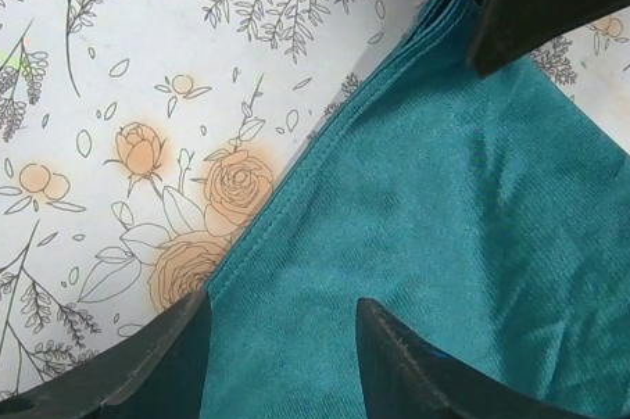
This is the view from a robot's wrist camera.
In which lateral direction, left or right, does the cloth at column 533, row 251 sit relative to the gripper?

Right

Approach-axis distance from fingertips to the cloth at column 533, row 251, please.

6.5 centimeters

